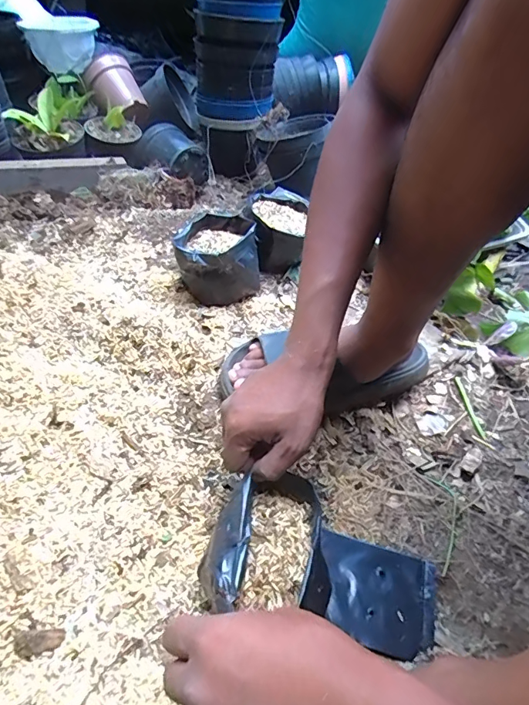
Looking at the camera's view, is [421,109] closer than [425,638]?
Yes

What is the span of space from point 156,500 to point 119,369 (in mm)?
168

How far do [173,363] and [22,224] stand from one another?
0.480 m

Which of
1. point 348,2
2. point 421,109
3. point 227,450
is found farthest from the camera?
point 348,2

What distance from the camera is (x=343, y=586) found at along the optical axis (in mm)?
430

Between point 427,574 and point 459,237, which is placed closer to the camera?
point 459,237

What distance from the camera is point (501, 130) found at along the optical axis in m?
0.276

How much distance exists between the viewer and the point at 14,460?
396 millimetres

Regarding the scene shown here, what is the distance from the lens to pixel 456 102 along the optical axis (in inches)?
10.93

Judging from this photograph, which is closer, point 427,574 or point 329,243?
point 329,243

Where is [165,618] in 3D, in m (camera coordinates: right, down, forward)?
(-0.083, 0.222, 0.372)

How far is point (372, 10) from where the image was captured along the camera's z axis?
1189 mm

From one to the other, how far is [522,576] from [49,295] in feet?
2.037

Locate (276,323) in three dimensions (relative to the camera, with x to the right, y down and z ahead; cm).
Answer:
(1.8, -4.3, 65.7)

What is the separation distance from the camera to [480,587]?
0.454 metres

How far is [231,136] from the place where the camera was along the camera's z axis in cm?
106.6

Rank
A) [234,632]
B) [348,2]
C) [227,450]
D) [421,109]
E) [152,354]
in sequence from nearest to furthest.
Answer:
[234,632], [421,109], [227,450], [152,354], [348,2]

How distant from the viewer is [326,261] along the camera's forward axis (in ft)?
1.259

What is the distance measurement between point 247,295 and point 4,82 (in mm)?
831

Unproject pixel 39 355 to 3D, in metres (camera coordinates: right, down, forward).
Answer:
(-0.249, 0.003, 0.493)

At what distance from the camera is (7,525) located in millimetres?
365

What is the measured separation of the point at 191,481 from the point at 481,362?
0.464 metres

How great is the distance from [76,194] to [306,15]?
886 millimetres
